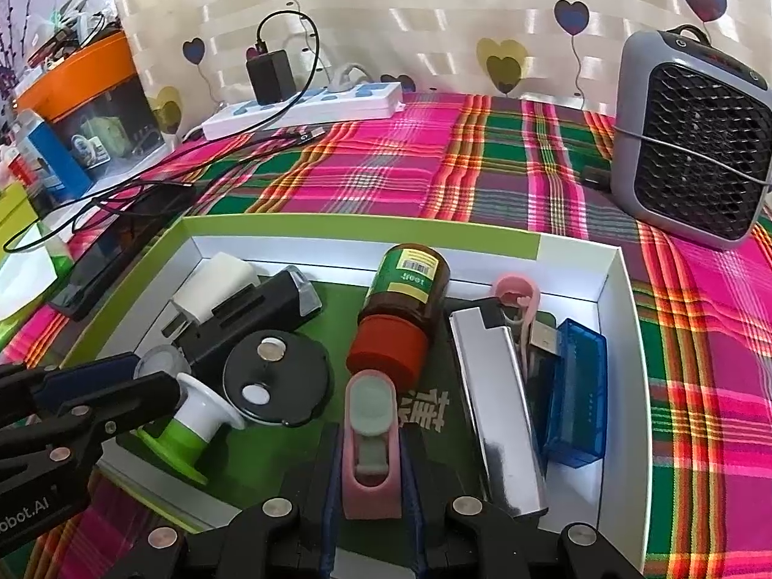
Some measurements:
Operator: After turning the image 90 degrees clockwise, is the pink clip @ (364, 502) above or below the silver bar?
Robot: above
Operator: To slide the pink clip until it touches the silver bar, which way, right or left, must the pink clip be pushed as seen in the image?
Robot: right
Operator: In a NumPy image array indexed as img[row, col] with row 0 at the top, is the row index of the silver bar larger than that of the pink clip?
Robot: no
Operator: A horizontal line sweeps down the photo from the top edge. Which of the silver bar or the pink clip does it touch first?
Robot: the silver bar
